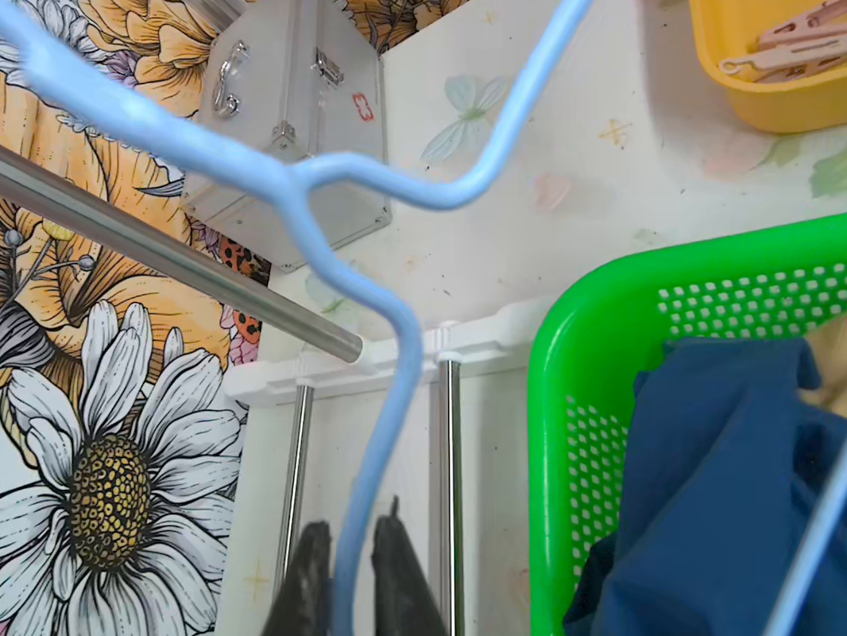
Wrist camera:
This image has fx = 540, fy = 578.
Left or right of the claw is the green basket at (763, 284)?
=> right
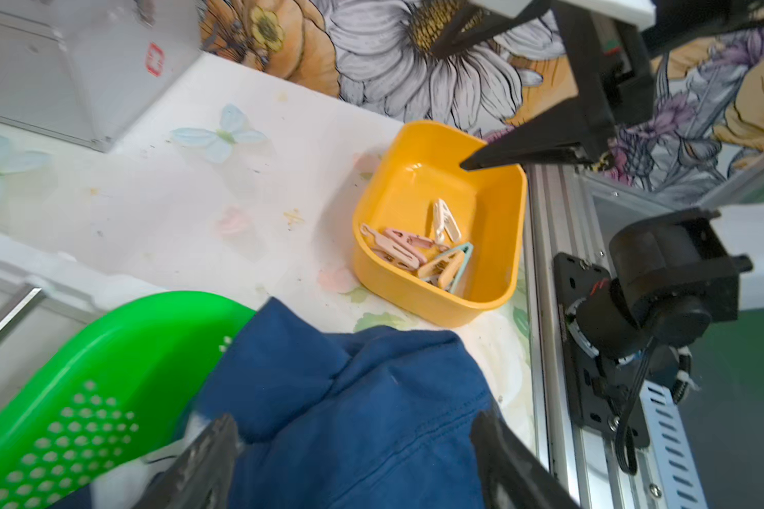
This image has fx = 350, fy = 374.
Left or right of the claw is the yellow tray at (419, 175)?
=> right
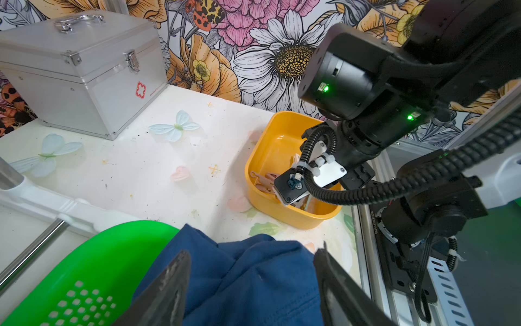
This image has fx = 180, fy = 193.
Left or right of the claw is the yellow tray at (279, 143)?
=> right
